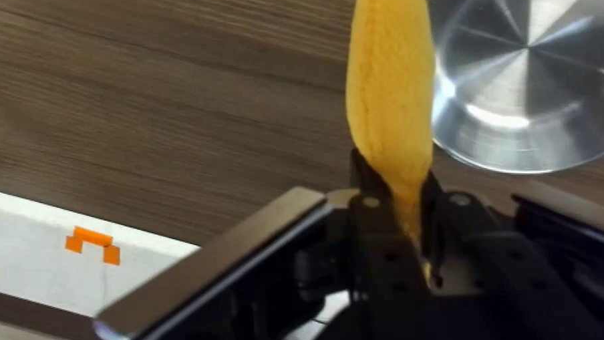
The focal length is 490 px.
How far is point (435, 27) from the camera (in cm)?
26.7
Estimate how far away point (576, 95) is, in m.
0.276
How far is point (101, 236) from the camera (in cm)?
148.7
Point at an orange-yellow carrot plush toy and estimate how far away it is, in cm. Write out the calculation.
Pixel: (389, 71)
Opposite edges: (346, 87), (431, 89)
Span in the image = √((431 - 346)² + (89 - 87)²) = 85 px
Real span ≈ 2.7 cm
Depth = focal length × real span / span in the image = 490 × 2.7 / 85 = 15.6 cm
